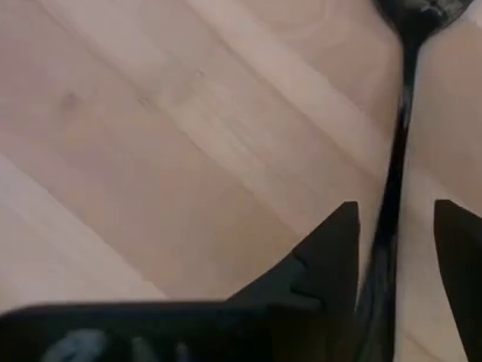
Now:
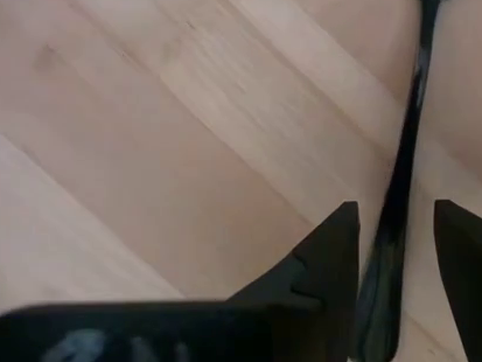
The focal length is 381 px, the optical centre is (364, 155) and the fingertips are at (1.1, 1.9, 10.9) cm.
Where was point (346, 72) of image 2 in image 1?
[337, 108]
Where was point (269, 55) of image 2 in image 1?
[268, 94]
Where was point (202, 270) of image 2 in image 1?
[194, 280]
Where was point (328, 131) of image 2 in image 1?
[321, 158]
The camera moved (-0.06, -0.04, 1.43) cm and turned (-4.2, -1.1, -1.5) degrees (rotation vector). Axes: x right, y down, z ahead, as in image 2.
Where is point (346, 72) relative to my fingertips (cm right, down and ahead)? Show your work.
Match in image 1: (337, 108)
Lens distortion: small
With the camera's turn undone = (337, 108) rotated by (4.2, 1.1, 1.5) degrees = (346, 79)
Disparity in y = 79 − 72 = 7 px, too small to triangulate
Estimated depth ≈ 12.3 cm
Right of the camera = (x − centre x) × depth / focal length = (346 − 364) × 12.3 / 381 = -0.6 cm
Down from the camera = (y − centre y) × depth / focal length = (72 − 155) × 12.3 / 381 = -2.7 cm
From the fingertips = (right, down, depth) − fingertips = (-0.6, -2.7, 12.3) − (1.1, 1.9, 10.9) = (-1.7, -4.6, 1.4) cm
Between the fingers? no
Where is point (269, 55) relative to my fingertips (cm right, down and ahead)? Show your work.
Match in image 1: (268, 94)
Lens distortion: small
With the camera's turn undone = (268, 94) rotated by (4.2, 1.1, 1.5) degrees = (276, 63)
Disparity in y = 63 − 55 = 8 px, too small to triangulate
Estimated depth ≈ 12.2 cm
Right of the camera = (x − centre x) × depth / focal length = (269 − 364) × 12.2 / 381 = -3.0 cm
Down from the camera = (y − centre y) × depth / focal length = (55 − 155) × 12.2 / 381 = -3.2 cm
From the fingertips = (right, down, depth) − fingertips = (-3.0, -3.2, 12.2) − (1.1, 1.9, 10.9) = (-4.1, -5.1, 1.3) cm
Between the fingers? no
